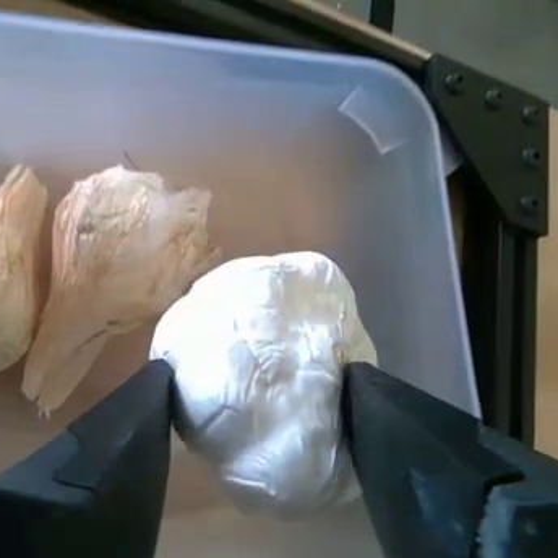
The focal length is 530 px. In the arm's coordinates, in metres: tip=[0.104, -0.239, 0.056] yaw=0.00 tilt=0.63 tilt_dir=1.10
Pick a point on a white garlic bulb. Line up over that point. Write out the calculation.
White garlic bulb: pixel (265, 370)
Spot straight below the gripper: (268, 383)
Error right in the picture ≈ -0.006 m
Error up in the picture ≈ 0.001 m
Picture right, in the arm's axes = (cos(yaw), sin(yaw)) = (cos(0.00), sin(0.00)) = (1.000, 0.000)
Picture up, in the arm's axes = (-sin(yaw), cos(yaw)) = (0.000, 1.000)
Move = error right * picture right + error up * picture up = -0.006 * (1.000, 0.000) + 0.001 * (0.000, 1.000) = (-0.006, 0.001) m
New position = tip + move = (0.104, -0.239) + (-0.006, 0.001) = (0.098, -0.238) m
Length of the move = sqrt((-0.006)^2 + 0.001^2) = 0.006 m
Already lined up (within 0.02 m)? 0.006 < 0.02, so yes
